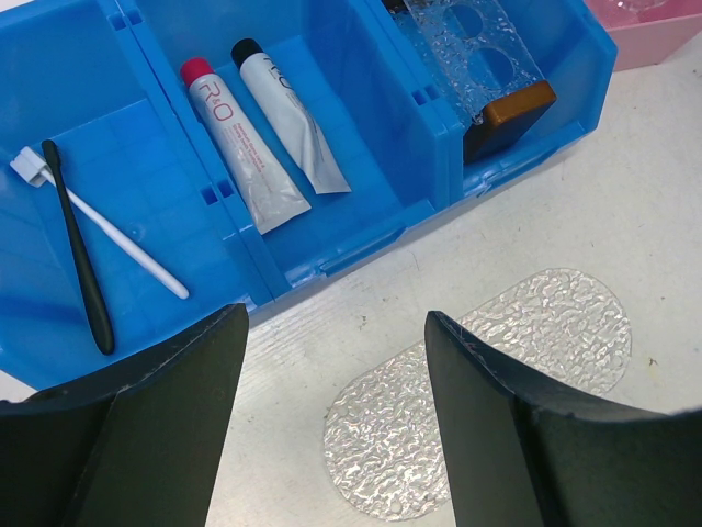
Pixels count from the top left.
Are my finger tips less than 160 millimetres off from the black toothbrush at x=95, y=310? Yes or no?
No
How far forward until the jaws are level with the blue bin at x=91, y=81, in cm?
Around 23.8 centimetres
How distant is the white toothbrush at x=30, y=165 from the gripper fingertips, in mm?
Around 329 millimetres
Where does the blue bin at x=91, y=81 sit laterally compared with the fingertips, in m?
0.199 metres left
